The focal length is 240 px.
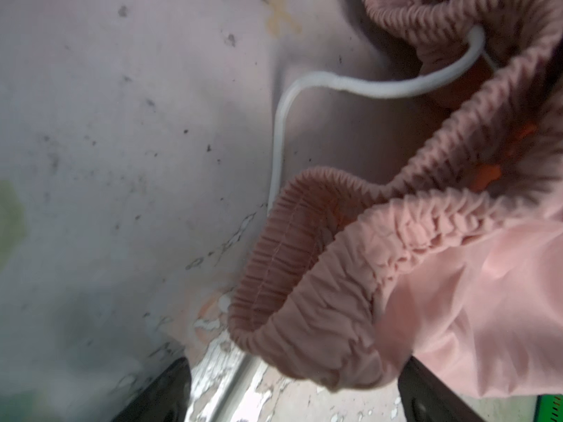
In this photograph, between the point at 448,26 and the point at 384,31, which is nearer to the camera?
the point at 448,26

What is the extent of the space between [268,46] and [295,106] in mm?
26

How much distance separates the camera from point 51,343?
0.252 ft

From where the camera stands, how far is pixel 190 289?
0.10 m

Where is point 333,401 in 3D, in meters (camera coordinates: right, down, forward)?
(0.032, 0.108, 0.134)

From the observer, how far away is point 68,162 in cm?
8.1

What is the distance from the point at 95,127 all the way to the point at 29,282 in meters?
0.05

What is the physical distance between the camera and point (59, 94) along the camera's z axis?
8.0 centimetres

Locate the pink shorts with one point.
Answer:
(476,292)

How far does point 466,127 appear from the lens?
72 mm

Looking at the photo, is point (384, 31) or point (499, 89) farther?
point (384, 31)

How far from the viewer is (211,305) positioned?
10.1 centimetres

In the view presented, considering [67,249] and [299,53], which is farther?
[299,53]

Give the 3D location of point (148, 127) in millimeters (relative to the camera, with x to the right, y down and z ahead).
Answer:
(-48, -28, 91)

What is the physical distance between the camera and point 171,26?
0.10 metres

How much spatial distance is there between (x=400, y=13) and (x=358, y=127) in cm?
5.1

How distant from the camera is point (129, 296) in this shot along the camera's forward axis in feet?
0.29

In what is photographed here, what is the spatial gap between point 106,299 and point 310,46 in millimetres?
136
